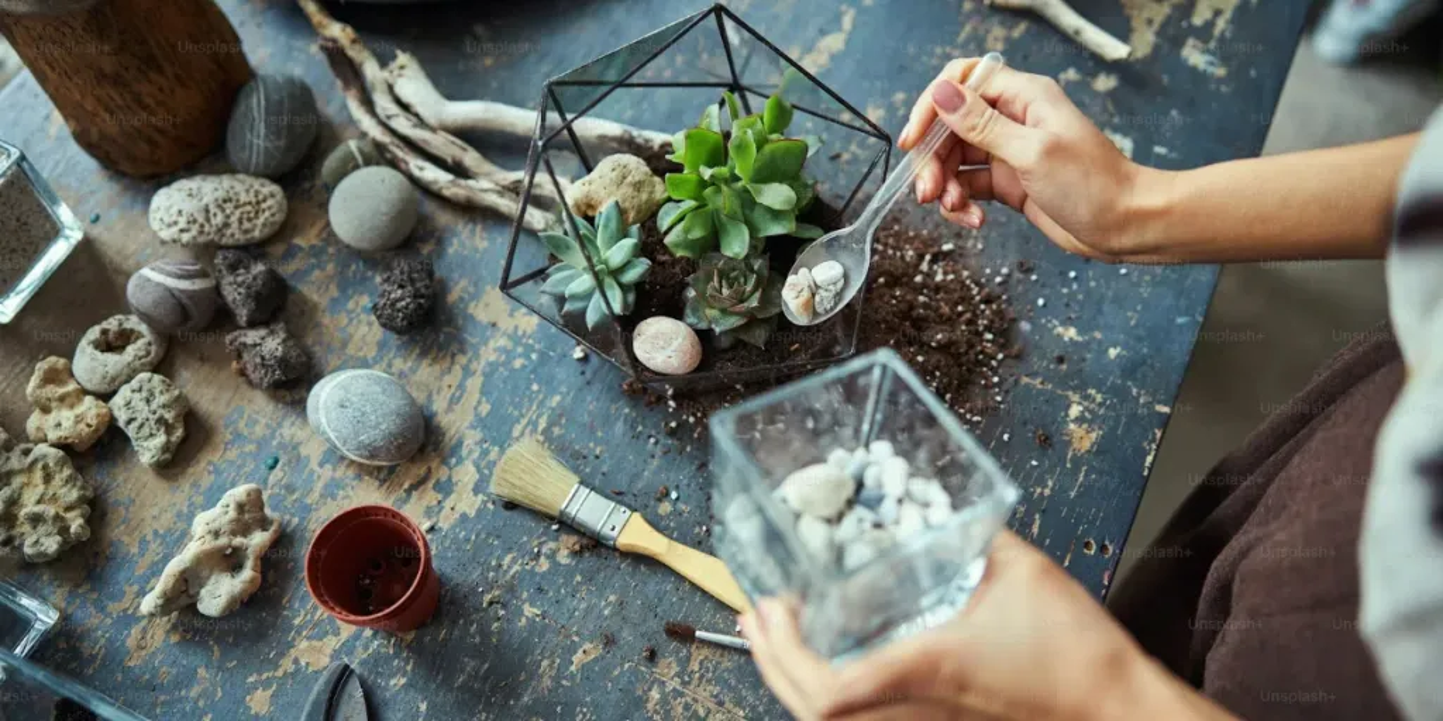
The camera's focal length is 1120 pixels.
Relative to the camera, the porous gray stone at (219, 211) sits at a depth of 70 cm.
The Euclidean distance from the small square glass container at (808, 441) to the porous gray stone at (219, 211) measures 43 cm.
The picture puts the small square glass container at (808, 441) at a depth of 48 cm.
From the lens, the white coral-like rock at (219, 558) is about 61 cm away.
